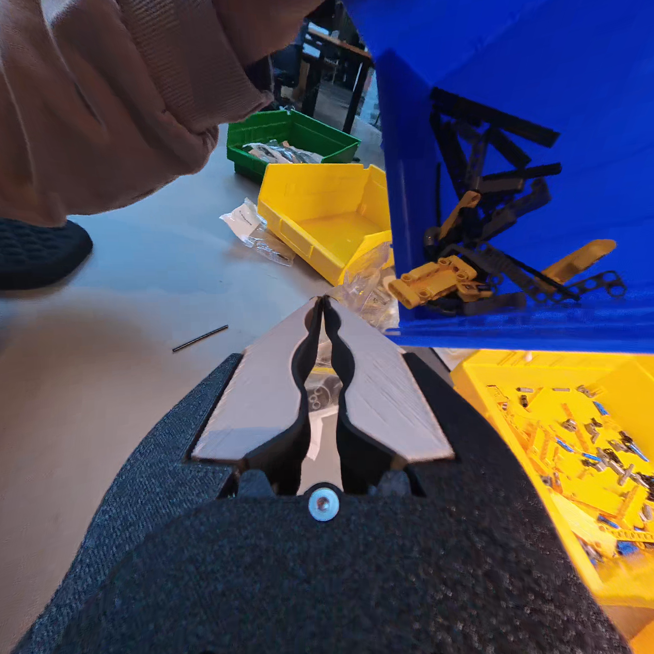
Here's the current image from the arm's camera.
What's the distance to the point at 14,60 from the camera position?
~14.4 cm
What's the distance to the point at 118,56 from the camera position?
~15.0 cm
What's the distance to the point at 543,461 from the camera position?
~30.1 cm
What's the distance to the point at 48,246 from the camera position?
~30.5 cm
